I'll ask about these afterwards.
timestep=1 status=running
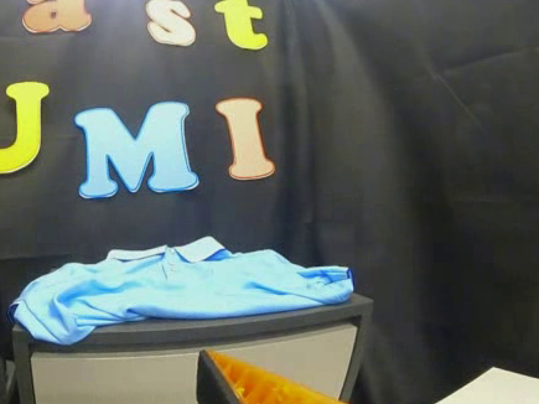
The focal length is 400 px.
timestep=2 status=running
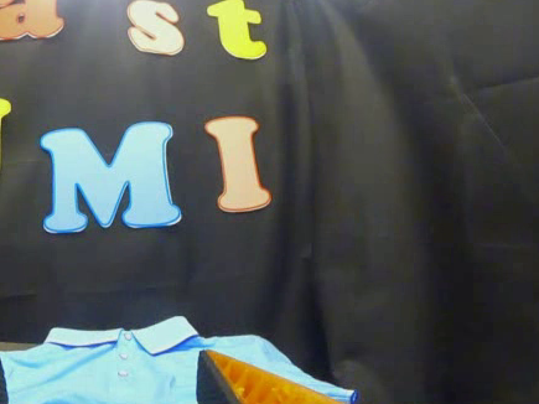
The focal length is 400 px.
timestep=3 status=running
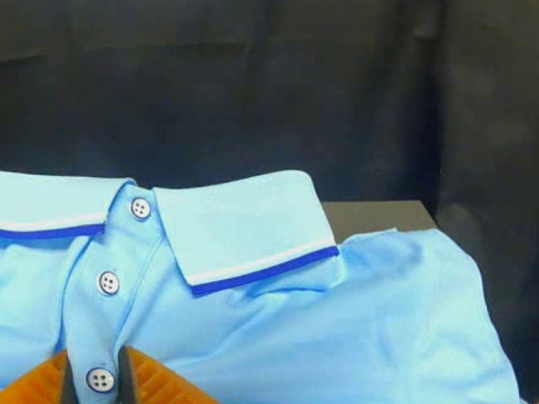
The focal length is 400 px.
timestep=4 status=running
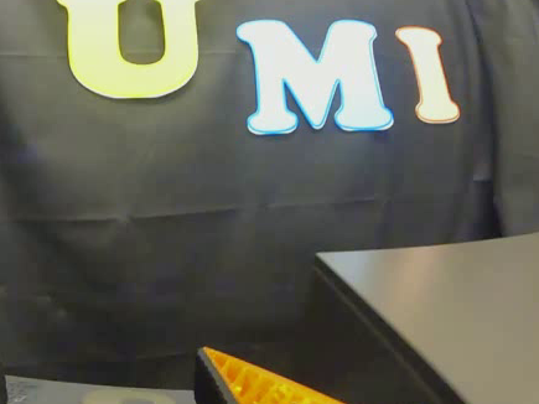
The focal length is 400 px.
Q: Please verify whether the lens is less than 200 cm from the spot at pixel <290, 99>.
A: yes
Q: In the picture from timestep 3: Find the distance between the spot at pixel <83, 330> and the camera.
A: 12.8 cm
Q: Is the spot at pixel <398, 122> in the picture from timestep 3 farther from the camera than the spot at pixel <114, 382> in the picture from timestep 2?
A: yes
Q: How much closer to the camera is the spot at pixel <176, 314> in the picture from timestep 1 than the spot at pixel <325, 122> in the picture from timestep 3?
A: 39.0 cm
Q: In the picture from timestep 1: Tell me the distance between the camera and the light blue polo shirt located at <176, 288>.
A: 45.5 cm
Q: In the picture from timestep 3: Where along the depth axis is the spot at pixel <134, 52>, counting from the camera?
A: 60.3 cm
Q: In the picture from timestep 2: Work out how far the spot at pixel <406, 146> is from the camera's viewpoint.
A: 95.7 cm
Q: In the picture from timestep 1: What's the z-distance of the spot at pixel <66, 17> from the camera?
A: 104.3 cm
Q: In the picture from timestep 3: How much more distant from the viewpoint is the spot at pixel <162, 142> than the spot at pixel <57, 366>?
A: 61.5 cm
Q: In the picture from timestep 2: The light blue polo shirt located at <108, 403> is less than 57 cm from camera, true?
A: yes
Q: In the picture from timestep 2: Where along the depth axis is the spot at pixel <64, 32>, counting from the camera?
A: 92.0 cm
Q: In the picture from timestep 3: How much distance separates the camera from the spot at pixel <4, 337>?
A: 11.6 cm
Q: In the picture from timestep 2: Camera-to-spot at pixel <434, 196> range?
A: 90.3 cm
